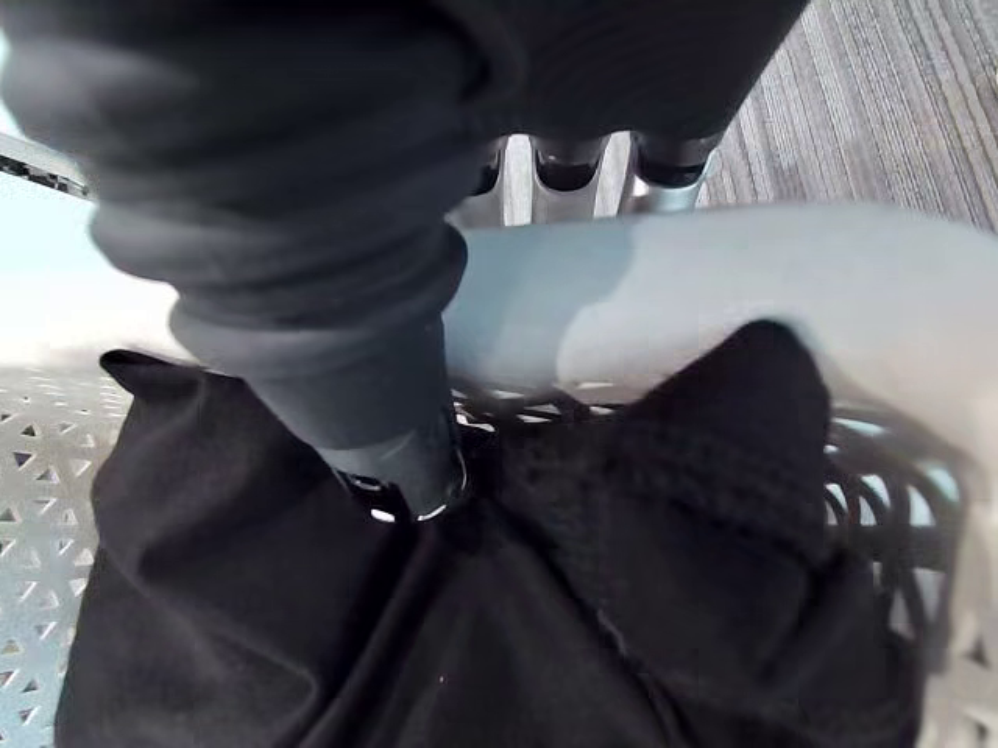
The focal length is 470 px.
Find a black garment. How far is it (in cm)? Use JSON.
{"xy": [640, 585], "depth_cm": 6.9}
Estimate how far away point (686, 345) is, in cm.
8.0
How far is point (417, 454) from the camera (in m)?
0.084
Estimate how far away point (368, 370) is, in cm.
6.6
